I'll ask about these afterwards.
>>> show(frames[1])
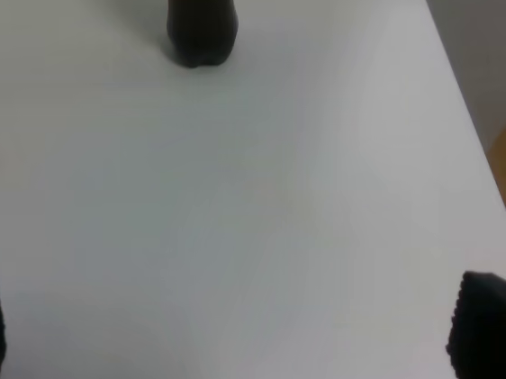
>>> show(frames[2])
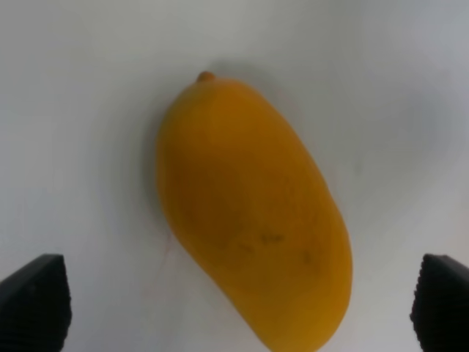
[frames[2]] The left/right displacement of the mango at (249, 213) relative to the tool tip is 0.4 centimetres right.
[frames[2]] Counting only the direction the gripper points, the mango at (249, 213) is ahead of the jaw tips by 4.6 centimetres.
